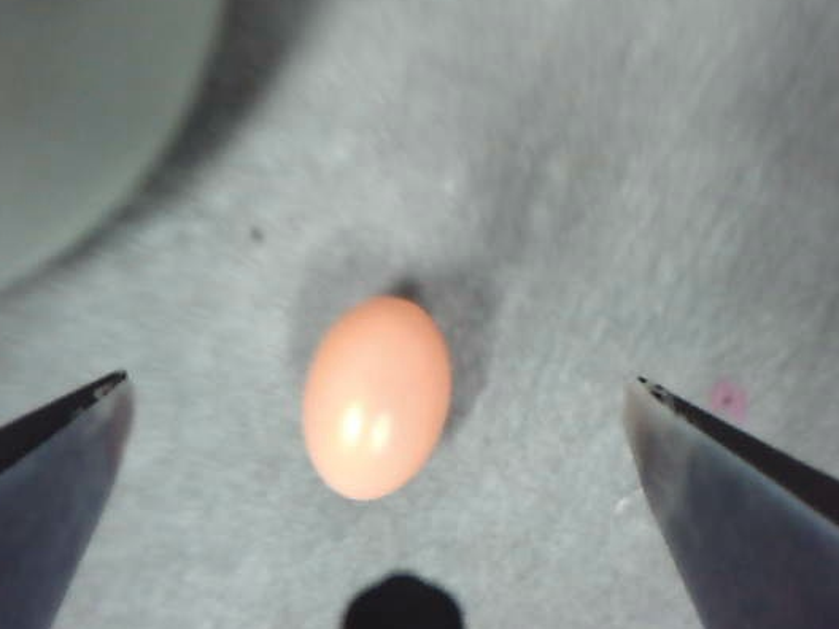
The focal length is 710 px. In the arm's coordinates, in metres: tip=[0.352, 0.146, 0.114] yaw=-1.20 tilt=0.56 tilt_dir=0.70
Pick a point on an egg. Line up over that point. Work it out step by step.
Egg: pixel (378, 375)
Spot straight below the gripper: (441, 383)
Offset right in the picture ≈ -0.016 m
Offset up in the picture ≈ 0.002 m
Picture right, in the arm's axes = (cos(yaw), sin(yaw)) = (cos(-1.20), sin(-1.20)) = (0.362, -0.932)
Picture up, in the arm's axes = (-sin(yaw), cos(yaw)) = (0.932, 0.362)
Move = offset right × picture right + offset up × picture up = -0.016 × (0.362, -0.932) + 0.002 × (0.932, 0.362) = (-0.004, 0.016) m
Goal = tip + move = (0.352, 0.146) + (-0.004, 0.016) = (0.348, 0.162) m
Length of the move = √((-0.004)² + 0.016²) = 0.016 m
Lined up before moving (within 0.02 m)? 0.016 < 0.02, so yes
